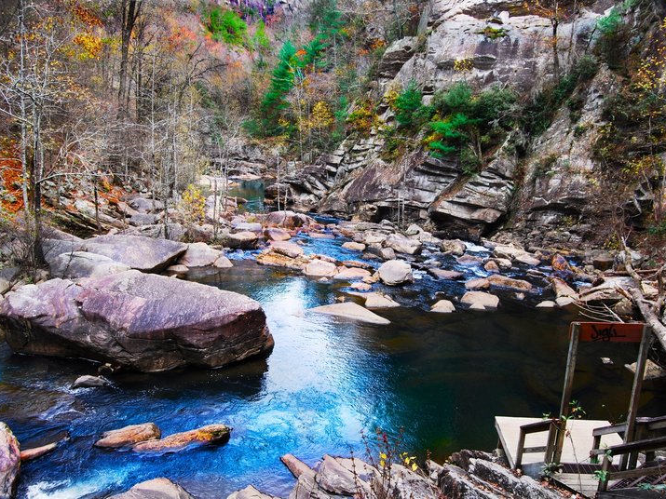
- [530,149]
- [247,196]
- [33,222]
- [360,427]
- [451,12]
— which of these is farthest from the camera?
[247,196]

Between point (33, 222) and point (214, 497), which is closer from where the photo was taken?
point (214, 497)

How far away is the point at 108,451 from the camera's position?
5.99 m

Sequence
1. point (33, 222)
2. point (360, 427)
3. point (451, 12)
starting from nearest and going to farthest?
point (360, 427)
point (33, 222)
point (451, 12)

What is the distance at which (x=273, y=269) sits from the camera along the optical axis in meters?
16.3

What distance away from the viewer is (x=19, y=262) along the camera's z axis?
11.1 meters

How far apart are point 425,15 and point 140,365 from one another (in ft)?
110

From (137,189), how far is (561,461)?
89.1 feet

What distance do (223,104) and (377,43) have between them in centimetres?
2305

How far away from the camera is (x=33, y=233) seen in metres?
11.0

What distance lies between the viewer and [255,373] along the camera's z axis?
872cm

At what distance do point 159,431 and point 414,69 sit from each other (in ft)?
97.8

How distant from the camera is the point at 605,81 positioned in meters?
20.8

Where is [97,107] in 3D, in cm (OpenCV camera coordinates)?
(-1102, -664, 1850)

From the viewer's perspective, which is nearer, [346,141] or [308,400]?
[308,400]

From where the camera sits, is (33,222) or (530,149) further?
(530,149)

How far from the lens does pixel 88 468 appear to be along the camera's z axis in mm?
5621

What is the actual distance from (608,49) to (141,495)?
90.1 ft

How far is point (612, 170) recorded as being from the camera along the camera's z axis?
19.1 m

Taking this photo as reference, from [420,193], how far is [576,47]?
41.0 feet

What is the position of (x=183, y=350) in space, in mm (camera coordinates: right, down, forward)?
(-3167, 2136, 8355)

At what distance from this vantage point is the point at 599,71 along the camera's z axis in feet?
70.8

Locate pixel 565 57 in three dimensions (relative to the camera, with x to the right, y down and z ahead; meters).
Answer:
(14.22, -11.74, 24.12)
